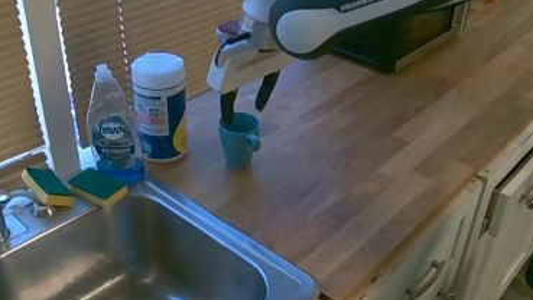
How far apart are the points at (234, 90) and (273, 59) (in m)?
0.088
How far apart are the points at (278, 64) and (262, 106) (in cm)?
10.2
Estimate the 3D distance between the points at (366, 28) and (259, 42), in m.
0.214
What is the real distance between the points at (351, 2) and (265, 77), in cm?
33.3
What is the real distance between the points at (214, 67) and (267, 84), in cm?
15.8
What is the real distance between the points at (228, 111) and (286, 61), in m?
0.139
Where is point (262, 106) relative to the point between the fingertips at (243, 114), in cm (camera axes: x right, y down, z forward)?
3.6, -1.7, 1.1
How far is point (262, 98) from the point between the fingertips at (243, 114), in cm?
4.7
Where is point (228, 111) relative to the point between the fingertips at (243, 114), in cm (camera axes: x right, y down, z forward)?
-2.9, -0.4, -5.9
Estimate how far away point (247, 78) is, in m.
0.981
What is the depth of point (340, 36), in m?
0.772
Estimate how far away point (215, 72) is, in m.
0.937
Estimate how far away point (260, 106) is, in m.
1.093
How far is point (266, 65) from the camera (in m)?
0.998
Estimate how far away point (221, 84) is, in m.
0.940
